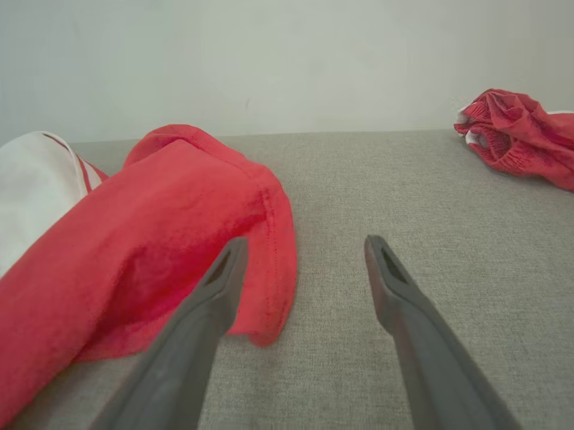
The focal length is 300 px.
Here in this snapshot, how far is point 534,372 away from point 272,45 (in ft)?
1.741

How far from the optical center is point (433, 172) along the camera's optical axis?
0.271m

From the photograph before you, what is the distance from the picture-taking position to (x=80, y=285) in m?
0.151

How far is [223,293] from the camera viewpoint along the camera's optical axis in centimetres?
8.7

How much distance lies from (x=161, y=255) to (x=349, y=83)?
0.454m

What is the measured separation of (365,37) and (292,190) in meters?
0.348

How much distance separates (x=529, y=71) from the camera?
450mm

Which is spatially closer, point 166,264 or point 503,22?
point 166,264

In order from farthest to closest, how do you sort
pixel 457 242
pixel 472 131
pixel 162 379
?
pixel 472 131
pixel 457 242
pixel 162 379

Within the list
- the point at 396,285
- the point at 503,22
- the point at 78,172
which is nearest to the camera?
the point at 396,285

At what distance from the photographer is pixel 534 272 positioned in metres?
0.166

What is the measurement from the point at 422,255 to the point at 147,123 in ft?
1.904

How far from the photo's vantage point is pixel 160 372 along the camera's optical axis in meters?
0.063

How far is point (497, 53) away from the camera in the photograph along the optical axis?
1.462ft

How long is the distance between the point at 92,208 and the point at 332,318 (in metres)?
0.145

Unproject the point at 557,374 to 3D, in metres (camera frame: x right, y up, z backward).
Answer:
(0.130, -0.077, -0.120)

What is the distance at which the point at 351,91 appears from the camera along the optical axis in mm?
515

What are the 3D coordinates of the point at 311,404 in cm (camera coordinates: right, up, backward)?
(1.1, -8.6, -12.7)

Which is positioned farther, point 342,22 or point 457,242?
point 342,22

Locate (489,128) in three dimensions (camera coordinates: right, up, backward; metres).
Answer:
(0.207, 0.090, -0.285)

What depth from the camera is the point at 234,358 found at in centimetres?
14.7

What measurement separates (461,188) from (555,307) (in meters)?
0.124

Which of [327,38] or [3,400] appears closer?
[3,400]
